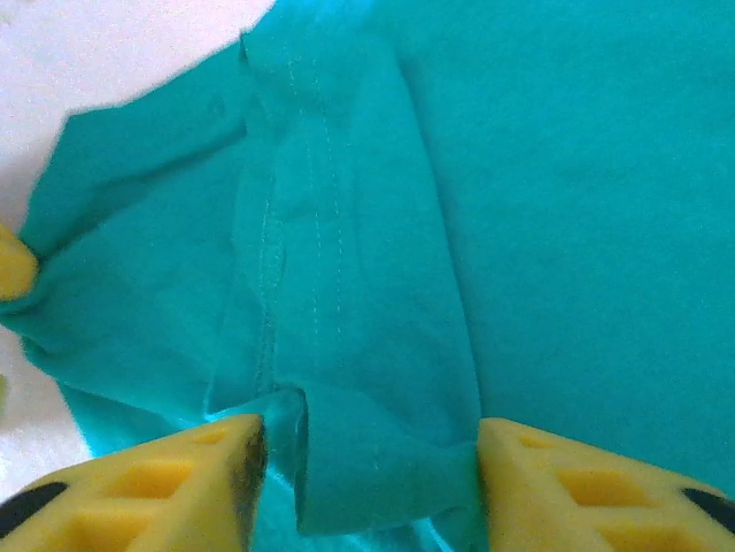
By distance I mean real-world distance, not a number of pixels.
The estimated distance from the spot at pixel 631,237 to the spot at pixel 84,330 is 0.162 m.
From where the picture was taken, the spot at pixel 138,58 is about 0.167 m away.
The spot at pixel 649,122 sits 0.114 m from the camera.
How much farther the spot at pixel 631,237 is than the spot at pixel 365,518 from the camera: 0.028 m.
A straight line from the spot at pixel 649,122 to the spot at pixel 138,58 would be 0.171 m long.
The distance from the spot at pixel 365,518 to the spot at pixel 170,61 is 0.162 m.
From where the picture was taken, the spot at pixel 51,167 is about 0.151 m away.
The distance between the camera and the spot at pixel 170,61 comes out to 0.162 m.
